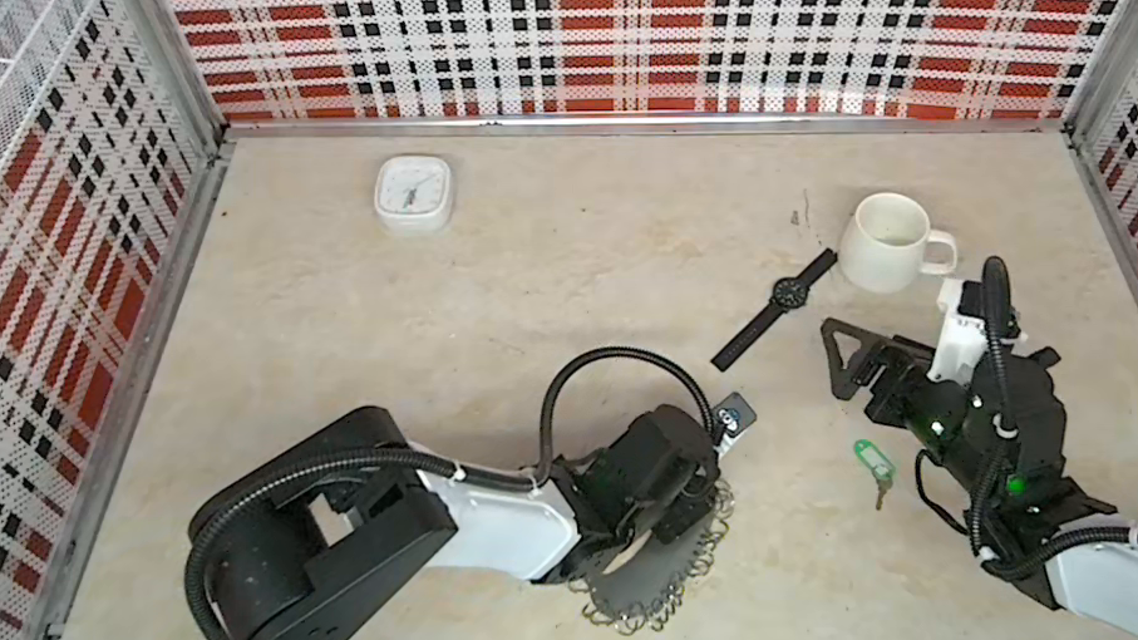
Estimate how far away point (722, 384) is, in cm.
99.8
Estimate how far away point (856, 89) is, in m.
1.28
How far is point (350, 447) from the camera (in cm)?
51.4
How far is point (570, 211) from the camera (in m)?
1.16
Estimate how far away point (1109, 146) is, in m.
1.23
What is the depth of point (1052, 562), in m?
0.63
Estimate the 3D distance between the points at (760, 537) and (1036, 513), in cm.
29.1
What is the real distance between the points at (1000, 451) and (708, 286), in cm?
46.5
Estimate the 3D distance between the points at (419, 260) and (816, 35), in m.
0.59
